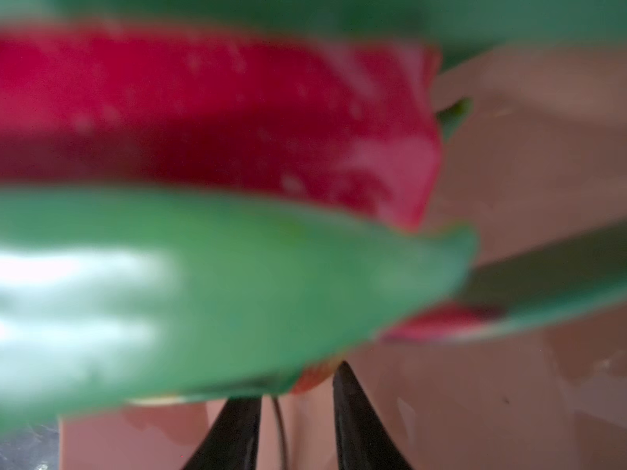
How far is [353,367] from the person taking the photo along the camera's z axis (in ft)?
0.403

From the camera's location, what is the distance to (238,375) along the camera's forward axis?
0.056 m

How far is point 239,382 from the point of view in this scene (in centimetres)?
6.0

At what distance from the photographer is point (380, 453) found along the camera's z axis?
60 millimetres

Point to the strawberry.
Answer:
(315, 376)

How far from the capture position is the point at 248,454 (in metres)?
0.074
